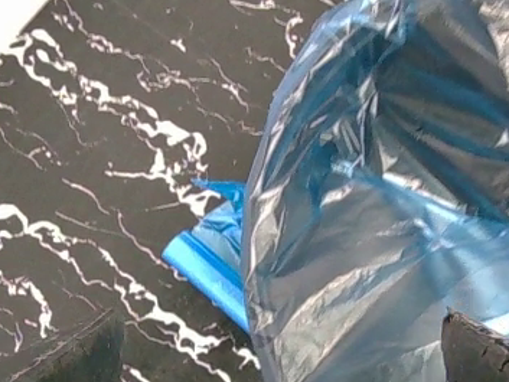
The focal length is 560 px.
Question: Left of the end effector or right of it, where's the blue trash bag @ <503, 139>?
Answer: Right

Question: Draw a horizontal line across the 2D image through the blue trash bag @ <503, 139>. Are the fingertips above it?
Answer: No

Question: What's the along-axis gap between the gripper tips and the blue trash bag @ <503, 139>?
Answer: 3.6 inches

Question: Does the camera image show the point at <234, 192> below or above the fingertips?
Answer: Above

